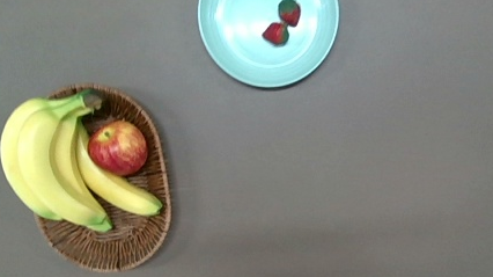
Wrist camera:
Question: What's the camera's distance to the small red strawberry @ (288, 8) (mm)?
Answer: 622 mm.

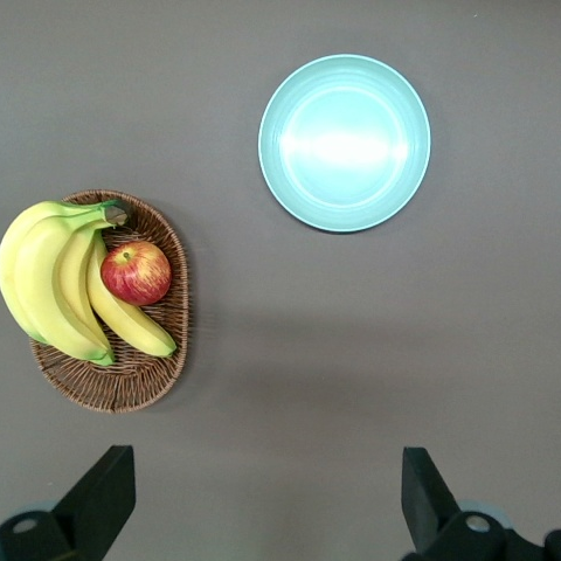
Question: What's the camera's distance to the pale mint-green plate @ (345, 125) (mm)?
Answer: 535 mm.

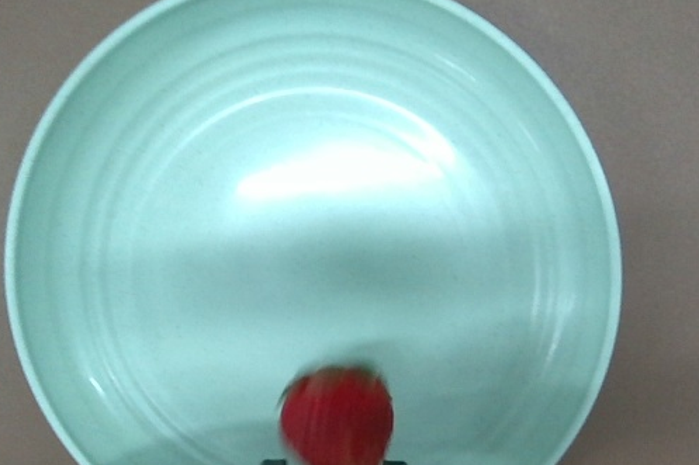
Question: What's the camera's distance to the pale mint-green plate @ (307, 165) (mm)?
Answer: 189 mm.

